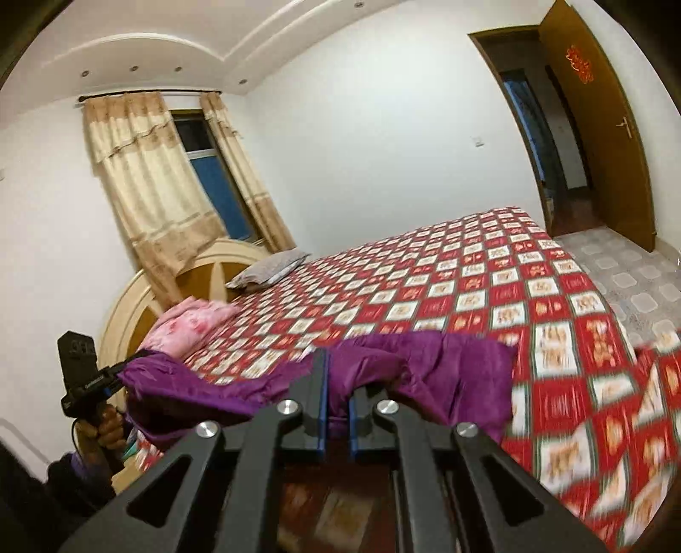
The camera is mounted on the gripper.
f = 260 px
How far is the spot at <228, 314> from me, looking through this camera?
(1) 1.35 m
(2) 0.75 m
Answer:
1
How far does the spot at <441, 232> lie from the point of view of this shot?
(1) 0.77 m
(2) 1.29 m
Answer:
2
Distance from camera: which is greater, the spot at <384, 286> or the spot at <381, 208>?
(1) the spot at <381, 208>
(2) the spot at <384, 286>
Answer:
1
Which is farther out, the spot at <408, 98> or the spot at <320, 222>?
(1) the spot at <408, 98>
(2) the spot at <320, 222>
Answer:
2
